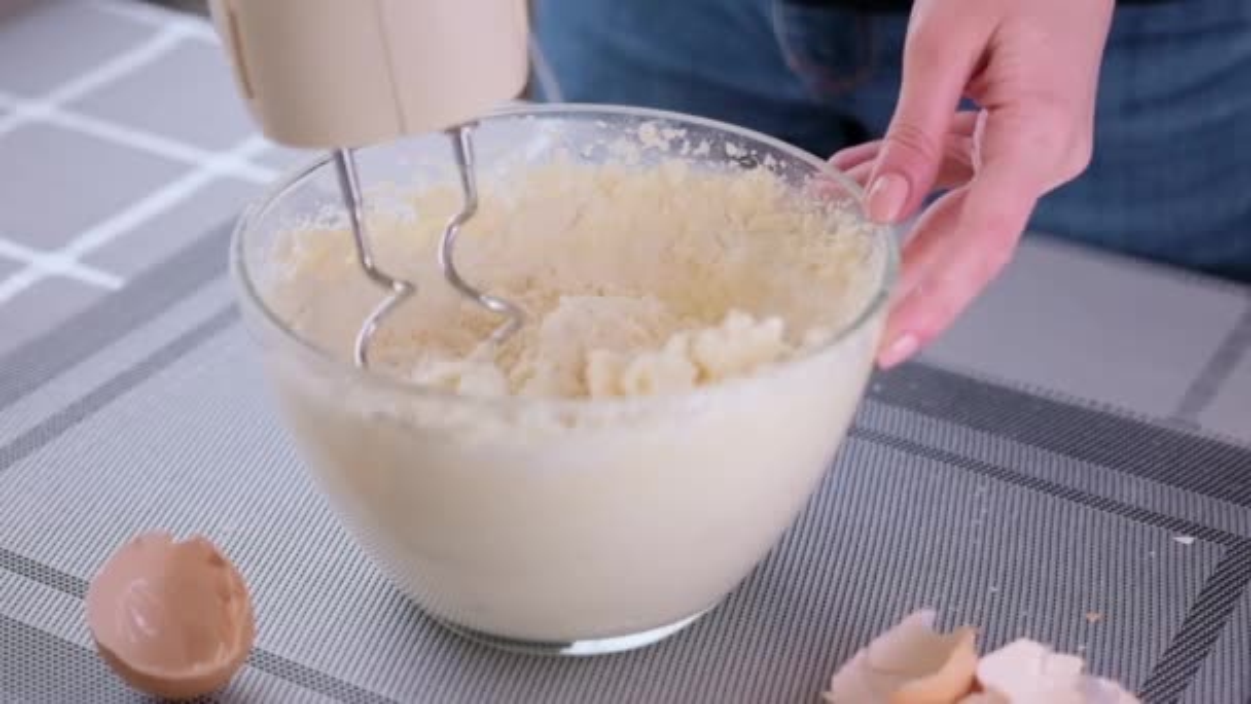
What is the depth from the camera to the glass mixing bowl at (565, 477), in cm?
63.5
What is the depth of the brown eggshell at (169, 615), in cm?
68.3
